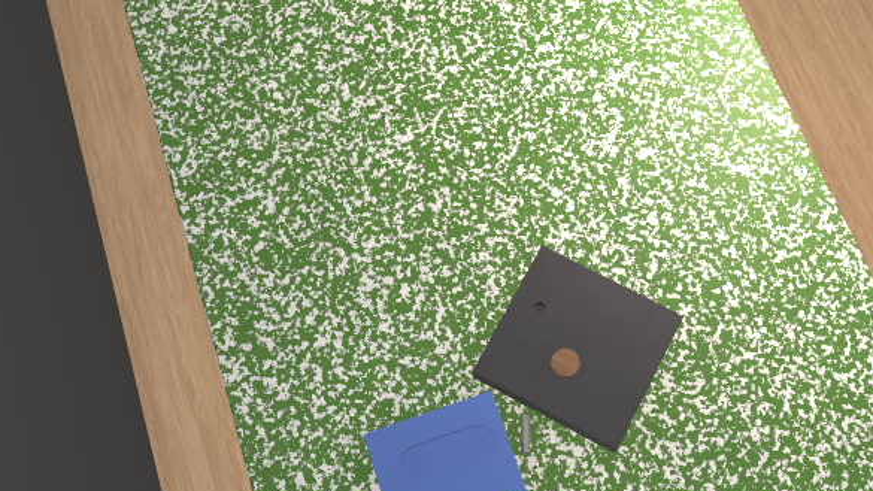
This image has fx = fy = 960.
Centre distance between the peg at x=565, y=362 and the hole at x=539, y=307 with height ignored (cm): 6.0 cm
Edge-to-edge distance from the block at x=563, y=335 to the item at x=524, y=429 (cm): 0.7 cm
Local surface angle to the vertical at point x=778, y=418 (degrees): 90 degrees
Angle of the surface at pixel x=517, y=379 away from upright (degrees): 90 degrees
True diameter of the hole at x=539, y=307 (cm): 1.1 cm
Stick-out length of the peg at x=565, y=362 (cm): 0.7 cm
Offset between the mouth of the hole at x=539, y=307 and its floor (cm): 1.2 cm
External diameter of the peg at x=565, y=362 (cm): 2.7 cm
